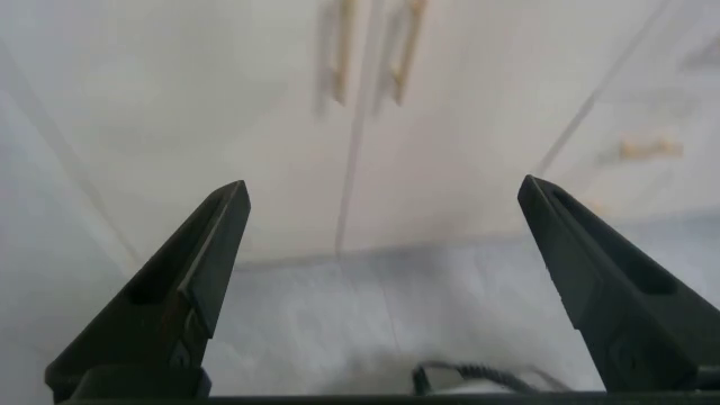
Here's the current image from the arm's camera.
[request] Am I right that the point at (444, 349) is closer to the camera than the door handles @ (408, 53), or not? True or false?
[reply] False.
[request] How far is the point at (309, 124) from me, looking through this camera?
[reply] About 507 mm.
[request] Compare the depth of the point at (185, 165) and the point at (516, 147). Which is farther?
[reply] The point at (516, 147).
